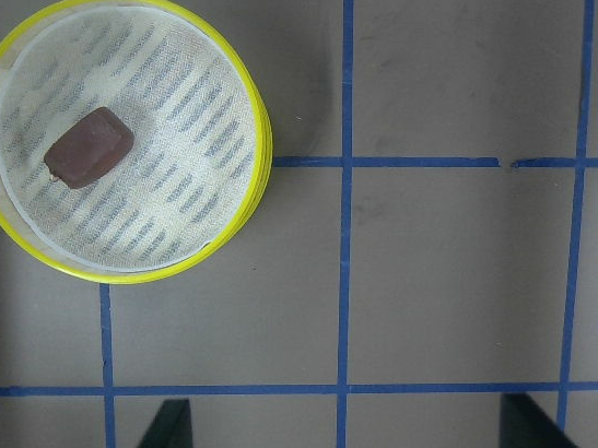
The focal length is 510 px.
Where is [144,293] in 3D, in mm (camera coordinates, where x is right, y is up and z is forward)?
(-157, -71, 518)

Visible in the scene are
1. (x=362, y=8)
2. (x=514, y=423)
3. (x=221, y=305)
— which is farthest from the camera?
(x=221, y=305)

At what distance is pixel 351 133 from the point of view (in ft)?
1.633

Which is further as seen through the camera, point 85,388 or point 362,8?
point 85,388

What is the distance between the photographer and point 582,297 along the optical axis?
524 millimetres

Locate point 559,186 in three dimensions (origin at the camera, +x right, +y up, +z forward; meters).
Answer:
(0.264, 0.038, 0.507)

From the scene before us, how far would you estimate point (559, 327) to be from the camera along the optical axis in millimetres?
528

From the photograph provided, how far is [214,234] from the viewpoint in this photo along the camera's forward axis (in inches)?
16.61

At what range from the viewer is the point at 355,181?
1.656ft

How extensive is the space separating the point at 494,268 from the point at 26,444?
524 millimetres

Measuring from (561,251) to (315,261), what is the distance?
25.4 cm

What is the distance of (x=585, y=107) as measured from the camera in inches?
19.54

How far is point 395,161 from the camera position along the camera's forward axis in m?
0.502

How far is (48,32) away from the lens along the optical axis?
1.249ft

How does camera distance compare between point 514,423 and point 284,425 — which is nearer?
point 514,423

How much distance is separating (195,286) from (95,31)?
253 mm

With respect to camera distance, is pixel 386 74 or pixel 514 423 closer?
pixel 514 423

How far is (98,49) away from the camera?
0.401 metres

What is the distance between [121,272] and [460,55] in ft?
1.220

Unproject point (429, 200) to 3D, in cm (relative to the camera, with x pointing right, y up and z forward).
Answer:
(13.1, 2.4, 50.8)

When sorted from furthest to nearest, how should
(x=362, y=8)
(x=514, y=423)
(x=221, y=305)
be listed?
(x=221, y=305), (x=362, y=8), (x=514, y=423)

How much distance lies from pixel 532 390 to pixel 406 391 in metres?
0.137

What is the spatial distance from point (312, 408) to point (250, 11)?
407 millimetres
